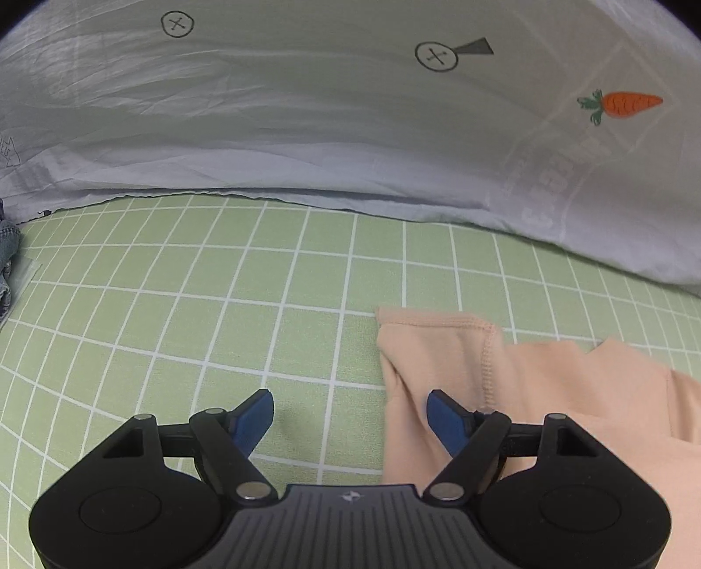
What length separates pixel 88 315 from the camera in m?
0.194

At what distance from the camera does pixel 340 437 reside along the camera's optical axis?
16.2cm

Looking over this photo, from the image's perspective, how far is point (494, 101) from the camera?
17.2 centimetres

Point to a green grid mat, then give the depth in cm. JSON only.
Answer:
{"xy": [219, 307], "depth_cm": 20.2}

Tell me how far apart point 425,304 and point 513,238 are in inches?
4.49

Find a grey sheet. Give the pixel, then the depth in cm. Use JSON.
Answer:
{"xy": [307, 131], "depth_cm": 22.7}

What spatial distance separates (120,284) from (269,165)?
15.7 centimetres

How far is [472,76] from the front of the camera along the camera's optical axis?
15.9 centimetres

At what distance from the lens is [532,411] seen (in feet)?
0.511

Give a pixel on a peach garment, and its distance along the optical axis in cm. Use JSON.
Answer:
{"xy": [504, 372], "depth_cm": 16.3}

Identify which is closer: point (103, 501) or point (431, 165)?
point (103, 501)

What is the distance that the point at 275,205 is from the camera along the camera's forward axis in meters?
0.256

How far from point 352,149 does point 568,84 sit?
0.175 m

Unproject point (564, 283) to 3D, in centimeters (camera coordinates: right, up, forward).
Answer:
(17.5, 2.9, 22.4)

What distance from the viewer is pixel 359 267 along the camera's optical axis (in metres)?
0.222

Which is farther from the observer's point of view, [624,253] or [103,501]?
[624,253]

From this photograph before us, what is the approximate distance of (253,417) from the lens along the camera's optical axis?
0.374 ft

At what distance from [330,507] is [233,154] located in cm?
27.9

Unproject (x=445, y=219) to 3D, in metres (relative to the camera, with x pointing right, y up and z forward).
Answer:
(0.078, 0.080, 0.248)

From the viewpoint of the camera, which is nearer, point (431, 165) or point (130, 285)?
point (130, 285)
